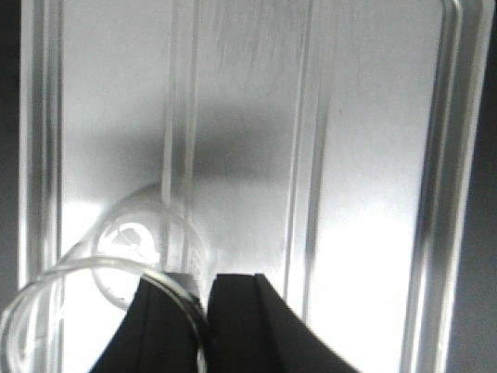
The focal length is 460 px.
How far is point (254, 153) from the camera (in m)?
0.156
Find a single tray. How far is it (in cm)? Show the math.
Pixel: (367, 164)
Endpoints: (21, 192), (466, 196)
Size in the image = √((466 − 21)² + (196 − 192)²) = 445 px
Physical size ≈ 15.1 cm
Distance = focal length × physical size ÷ size in the image = 460 × 15.1 ÷ 445 = 15.6 cm
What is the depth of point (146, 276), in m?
0.102
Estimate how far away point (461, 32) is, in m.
0.152
